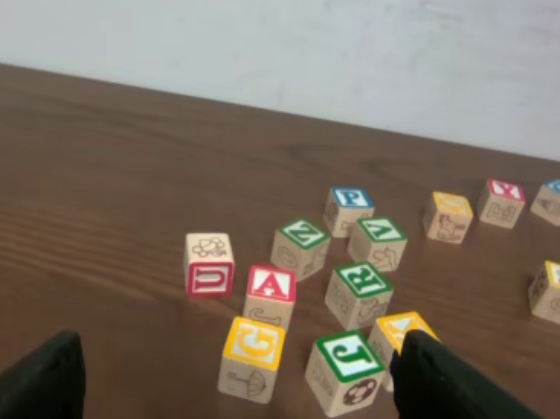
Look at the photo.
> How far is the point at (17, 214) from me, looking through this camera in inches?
14.7 in
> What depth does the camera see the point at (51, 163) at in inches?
17.3 in
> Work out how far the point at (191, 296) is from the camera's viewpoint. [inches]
13.1 in
